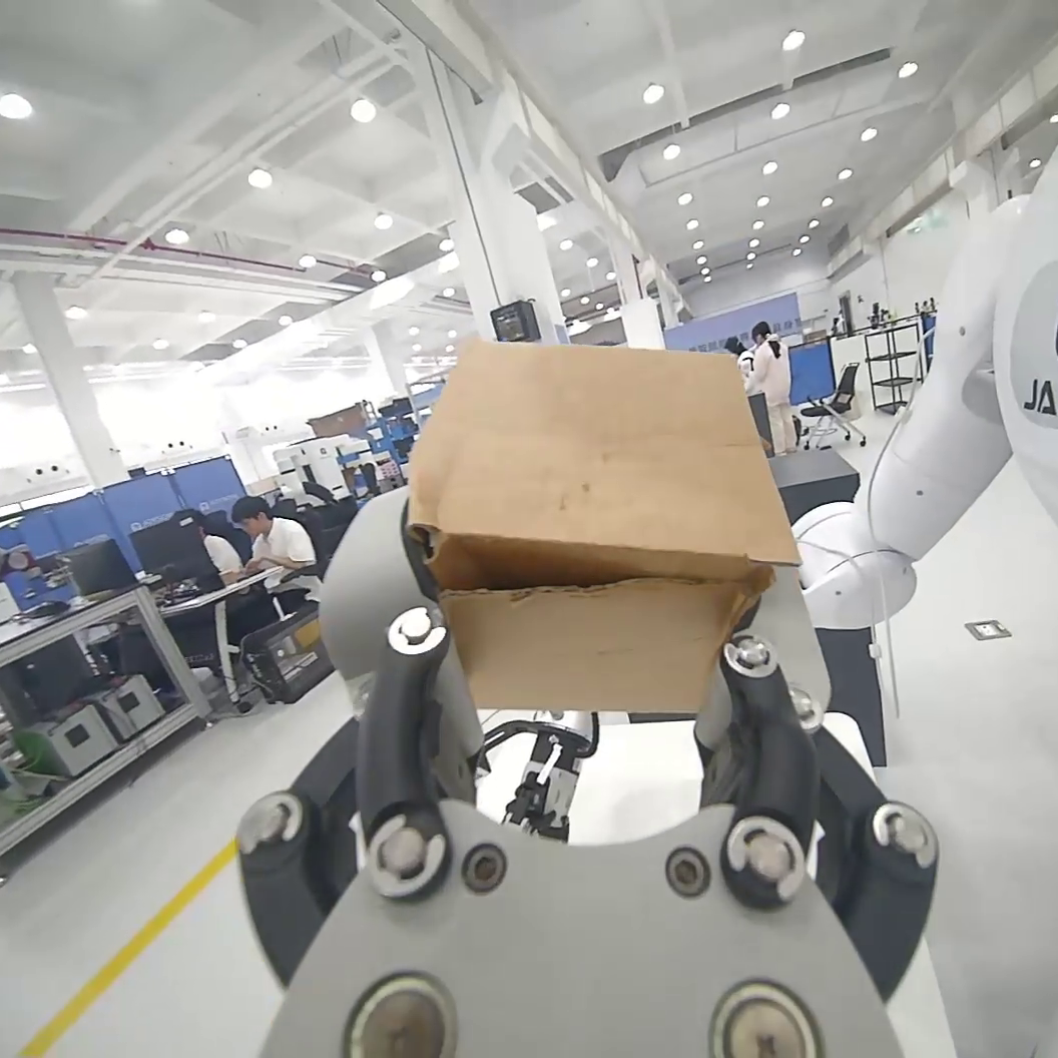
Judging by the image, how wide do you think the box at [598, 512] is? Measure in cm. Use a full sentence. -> From the image, the width of the box at [598, 512] is estimated at 7.9cm.
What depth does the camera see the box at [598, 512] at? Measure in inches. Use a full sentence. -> Measured from the camera, the box at [598, 512] is 4.0in away.
